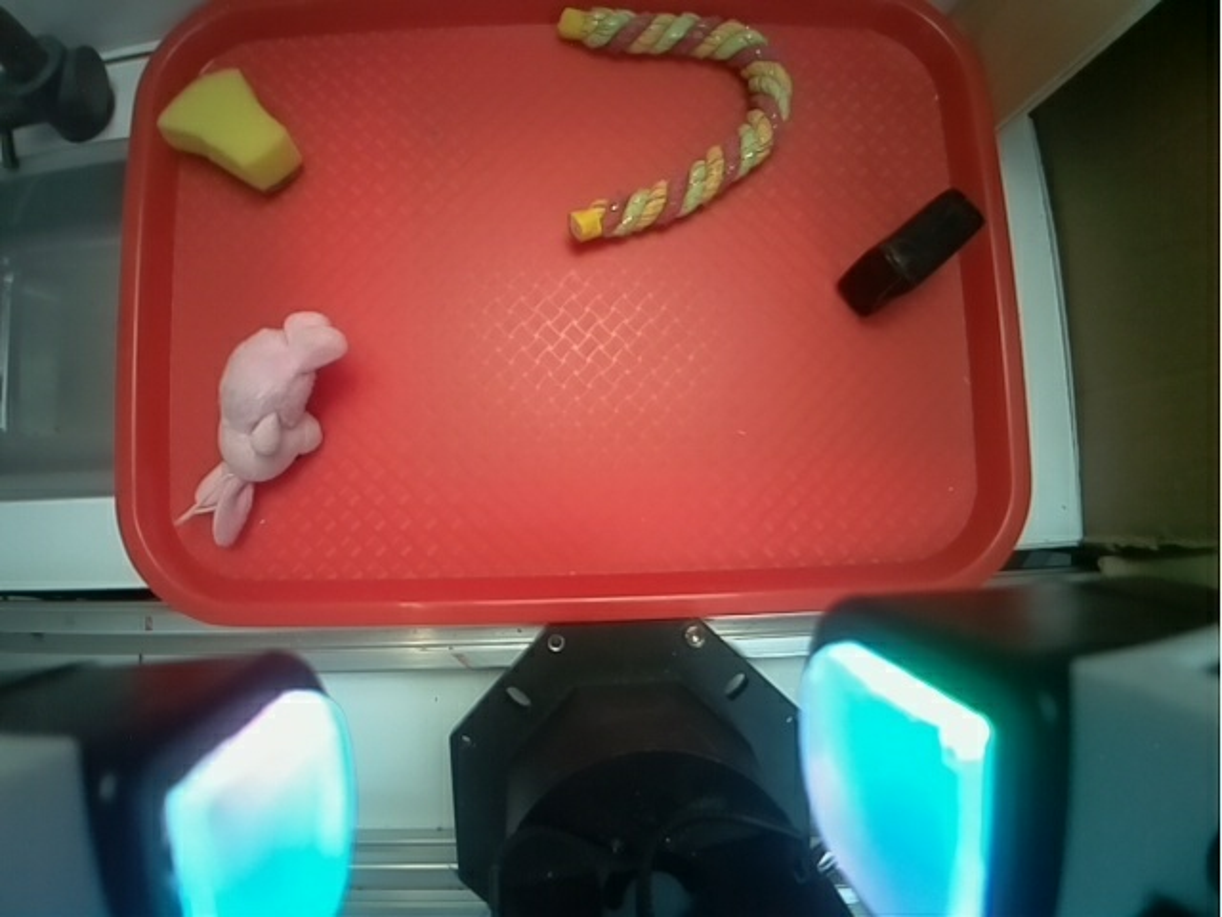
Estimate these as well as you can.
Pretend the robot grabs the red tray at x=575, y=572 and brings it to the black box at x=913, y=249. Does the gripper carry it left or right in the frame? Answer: Right
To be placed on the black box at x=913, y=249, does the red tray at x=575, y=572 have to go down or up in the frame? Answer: Up
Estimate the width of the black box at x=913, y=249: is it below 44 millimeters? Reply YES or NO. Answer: YES
